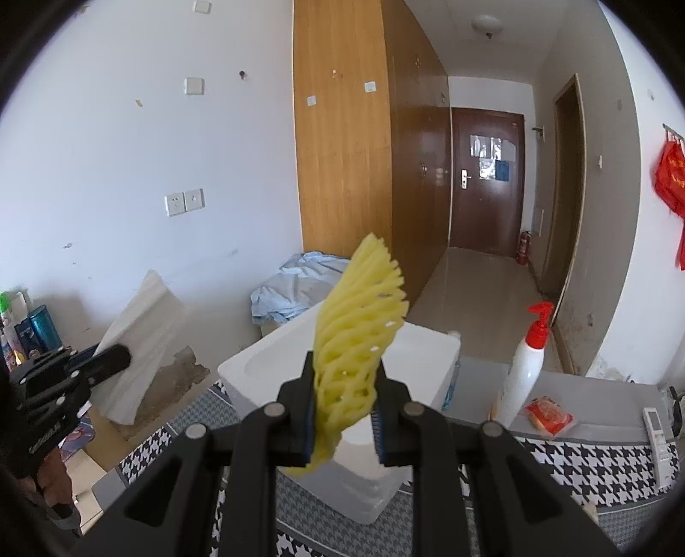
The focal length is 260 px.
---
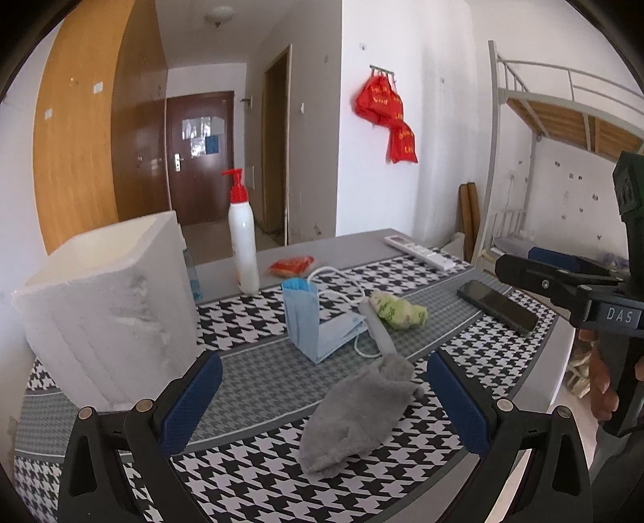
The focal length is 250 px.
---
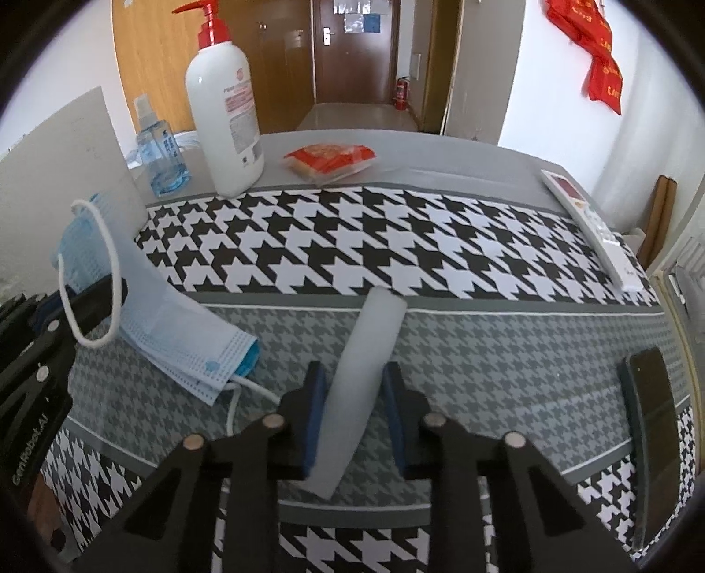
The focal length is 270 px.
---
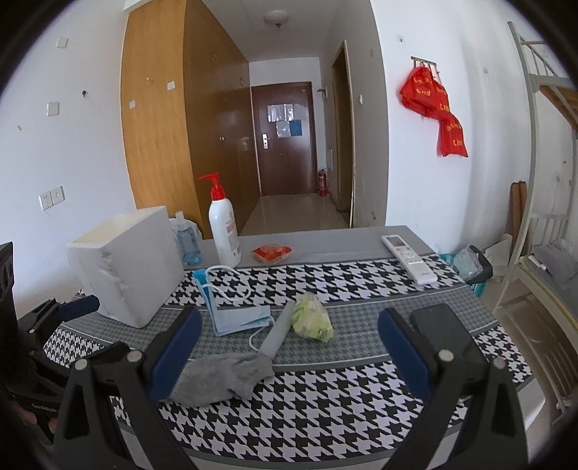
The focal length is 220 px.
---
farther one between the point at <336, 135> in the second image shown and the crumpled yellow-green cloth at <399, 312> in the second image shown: the point at <336, 135> in the second image shown
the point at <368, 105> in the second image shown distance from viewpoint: 112.3cm
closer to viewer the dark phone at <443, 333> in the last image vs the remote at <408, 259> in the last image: the dark phone
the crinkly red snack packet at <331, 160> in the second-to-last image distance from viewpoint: 21.5cm
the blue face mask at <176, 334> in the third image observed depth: 12.5cm
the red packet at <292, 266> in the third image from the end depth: 44.0cm
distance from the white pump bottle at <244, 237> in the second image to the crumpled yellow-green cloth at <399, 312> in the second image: 24.3cm
